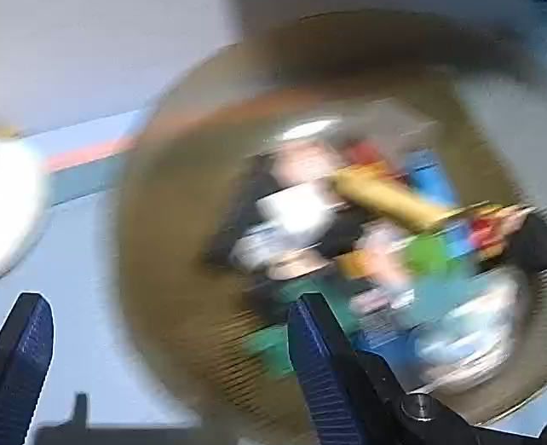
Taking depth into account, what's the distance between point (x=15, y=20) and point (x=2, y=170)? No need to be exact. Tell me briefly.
Just about 0.12 meters.
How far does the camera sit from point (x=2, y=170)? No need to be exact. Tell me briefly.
0.37 meters from the camera.
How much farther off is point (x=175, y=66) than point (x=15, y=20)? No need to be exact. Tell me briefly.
by 0.06 meters
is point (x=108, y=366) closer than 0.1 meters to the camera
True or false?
False
